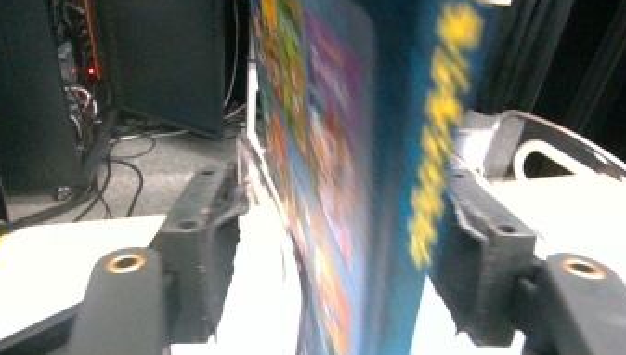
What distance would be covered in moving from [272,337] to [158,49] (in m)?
1.565

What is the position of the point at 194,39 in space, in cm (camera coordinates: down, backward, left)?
(-52.4, -150.1, 45.4)

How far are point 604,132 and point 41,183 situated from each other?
1.958m

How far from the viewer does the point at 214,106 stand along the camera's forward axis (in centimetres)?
163.0

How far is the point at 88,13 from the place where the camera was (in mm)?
1568

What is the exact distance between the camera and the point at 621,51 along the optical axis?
49.45 inches

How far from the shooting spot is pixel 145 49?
5.340ft

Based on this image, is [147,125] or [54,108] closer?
[54,108]

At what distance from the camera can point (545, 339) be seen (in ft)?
0.223

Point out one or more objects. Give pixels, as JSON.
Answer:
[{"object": "upright blue picture book", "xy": [387, 134]}]

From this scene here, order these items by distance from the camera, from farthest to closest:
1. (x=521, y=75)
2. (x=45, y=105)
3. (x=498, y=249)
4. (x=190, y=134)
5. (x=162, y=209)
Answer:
1. (x=521, y=75)
2. (x=190, y=134)
3. (x=162, y=209)
4. (x=45, y=105)
5. (x=498, y=249)

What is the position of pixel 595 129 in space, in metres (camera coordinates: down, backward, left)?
(-0.162, -1.396, -0.941)

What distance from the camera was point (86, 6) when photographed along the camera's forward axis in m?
1.550

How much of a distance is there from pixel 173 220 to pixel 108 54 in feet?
6.246

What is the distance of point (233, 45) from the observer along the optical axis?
173.1 centimetres

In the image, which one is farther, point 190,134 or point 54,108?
point 190,134

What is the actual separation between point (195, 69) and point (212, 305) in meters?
1.616

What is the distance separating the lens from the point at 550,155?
0.329 m
